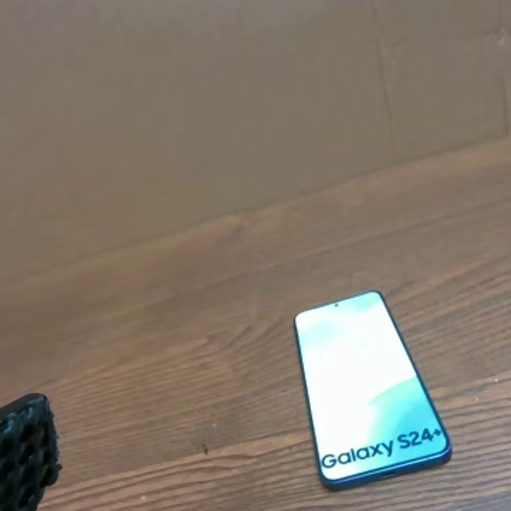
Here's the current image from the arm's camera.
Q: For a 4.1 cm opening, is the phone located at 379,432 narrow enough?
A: nope
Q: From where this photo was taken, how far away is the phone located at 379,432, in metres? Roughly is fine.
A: Around 0.27 m.
